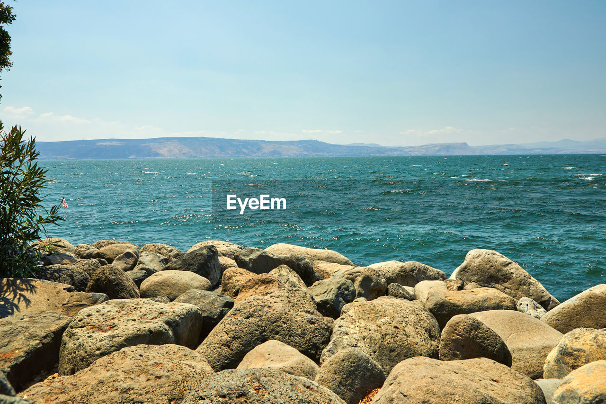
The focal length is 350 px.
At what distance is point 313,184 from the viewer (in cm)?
5194

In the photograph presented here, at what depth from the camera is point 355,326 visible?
19.5 ft

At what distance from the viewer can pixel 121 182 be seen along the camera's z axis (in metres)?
66.3

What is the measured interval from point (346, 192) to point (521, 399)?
38188 mm

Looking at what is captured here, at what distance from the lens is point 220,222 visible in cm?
2650

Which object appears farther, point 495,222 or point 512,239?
point 495,222

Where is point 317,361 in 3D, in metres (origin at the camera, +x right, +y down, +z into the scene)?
(0.23, 2.55, 5.67)

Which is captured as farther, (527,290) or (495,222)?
(495,222)

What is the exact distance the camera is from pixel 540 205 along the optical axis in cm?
2953

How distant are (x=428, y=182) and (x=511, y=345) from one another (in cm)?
4674

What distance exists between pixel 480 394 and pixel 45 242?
11841 mm

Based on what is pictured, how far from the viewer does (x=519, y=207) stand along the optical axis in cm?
2917

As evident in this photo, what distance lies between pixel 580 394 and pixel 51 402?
544 centimetres

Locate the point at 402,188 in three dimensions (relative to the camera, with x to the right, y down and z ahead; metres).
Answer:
(12.29, -1.64, 43.75)

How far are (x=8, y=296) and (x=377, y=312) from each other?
20.0ft

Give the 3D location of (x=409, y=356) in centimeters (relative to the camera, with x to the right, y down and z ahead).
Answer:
(166, 241, 550)

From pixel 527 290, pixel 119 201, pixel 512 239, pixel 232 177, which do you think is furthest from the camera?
pixel 232 177

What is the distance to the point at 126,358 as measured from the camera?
4.01 meters

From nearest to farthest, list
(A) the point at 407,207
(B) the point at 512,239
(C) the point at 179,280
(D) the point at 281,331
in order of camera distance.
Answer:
(D) the point at 281,331 < (C) the point at 179,280 < (B) the point at 512,239 < (A) the point at 407,207

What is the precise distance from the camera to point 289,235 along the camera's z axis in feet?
72.4

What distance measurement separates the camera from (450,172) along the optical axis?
69062mm

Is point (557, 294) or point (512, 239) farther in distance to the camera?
point (512, 239)

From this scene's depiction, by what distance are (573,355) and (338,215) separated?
2317 centimetres
